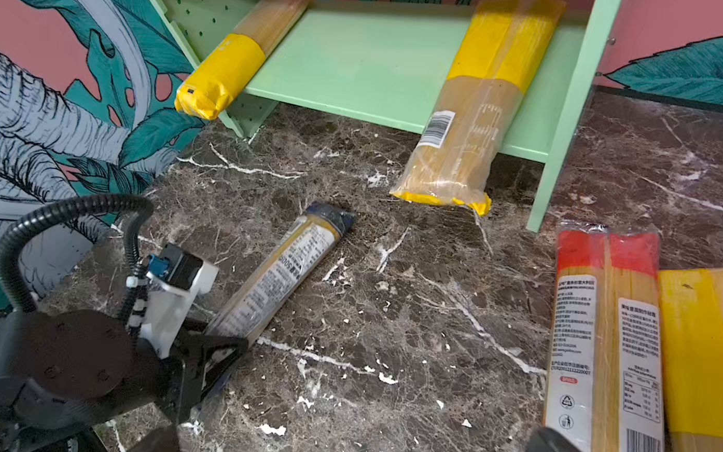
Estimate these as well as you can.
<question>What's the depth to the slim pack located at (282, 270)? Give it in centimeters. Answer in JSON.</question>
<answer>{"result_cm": 43.1}</answer>
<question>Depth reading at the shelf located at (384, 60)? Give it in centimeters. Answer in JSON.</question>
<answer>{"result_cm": 44.0}</answer>
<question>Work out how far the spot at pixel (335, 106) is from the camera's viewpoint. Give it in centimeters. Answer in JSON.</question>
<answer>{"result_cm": 42.0}</answer>
